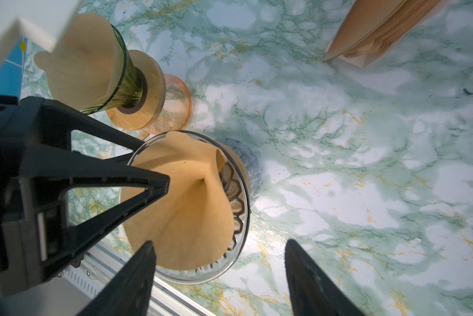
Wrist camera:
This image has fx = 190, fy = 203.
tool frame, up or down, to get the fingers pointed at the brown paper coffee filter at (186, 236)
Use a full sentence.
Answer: For pointing at the brown paper coffee filter at (186, 236), the required vertical shift in the end effector's frame is down.
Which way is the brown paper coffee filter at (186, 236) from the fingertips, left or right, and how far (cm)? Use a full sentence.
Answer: Relative to the jaws, the side-to-side position of the brown paper coffee filter at (186, 236) is 2.6 cm left.
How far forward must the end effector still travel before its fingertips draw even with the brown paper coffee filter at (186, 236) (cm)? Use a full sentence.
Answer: Along the tool axis, the brown paper coffee filter at (186, 236) sits beyond the tool tip by 4.4 cm.
